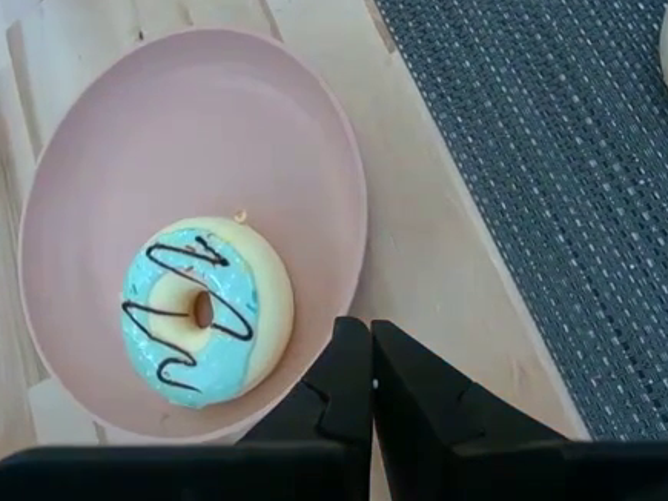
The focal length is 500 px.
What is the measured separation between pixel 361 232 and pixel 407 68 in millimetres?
83

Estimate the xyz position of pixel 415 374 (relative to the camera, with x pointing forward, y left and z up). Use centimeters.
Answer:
(7.9, -1.3, -1.9)

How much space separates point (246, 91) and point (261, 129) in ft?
0.071

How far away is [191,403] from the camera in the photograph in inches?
8.29

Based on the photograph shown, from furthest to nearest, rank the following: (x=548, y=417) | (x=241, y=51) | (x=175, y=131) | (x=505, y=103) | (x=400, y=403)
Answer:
(x=175, y=131)
(x=241, y=51)
(x=505, y=103)
(x=548, y=417)
(x=400, y=403)

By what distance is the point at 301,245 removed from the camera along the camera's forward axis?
226mm

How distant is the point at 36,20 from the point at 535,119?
31.8 centimetres

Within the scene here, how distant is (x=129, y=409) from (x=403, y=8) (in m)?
0.225

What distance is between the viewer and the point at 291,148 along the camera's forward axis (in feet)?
0.767

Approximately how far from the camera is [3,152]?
318 mm

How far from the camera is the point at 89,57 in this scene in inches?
11.87

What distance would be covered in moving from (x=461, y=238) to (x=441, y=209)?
1.5 cm

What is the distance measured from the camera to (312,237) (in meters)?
0.224

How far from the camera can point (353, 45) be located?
238 mm

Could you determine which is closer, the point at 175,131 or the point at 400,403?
the point at 400,403

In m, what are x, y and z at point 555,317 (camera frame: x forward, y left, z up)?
(0.192, -0.084, -0.025)

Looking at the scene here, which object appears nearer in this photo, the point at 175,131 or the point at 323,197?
the point at 323,197

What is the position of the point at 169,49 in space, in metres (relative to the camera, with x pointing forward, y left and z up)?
(0.252, 0.083, 0.101)

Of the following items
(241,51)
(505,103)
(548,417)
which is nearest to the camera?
(548,417)

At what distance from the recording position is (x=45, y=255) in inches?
10.32

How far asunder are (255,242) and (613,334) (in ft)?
0.466

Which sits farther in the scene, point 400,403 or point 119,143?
point 119,143

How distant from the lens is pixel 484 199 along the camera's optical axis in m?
0.208
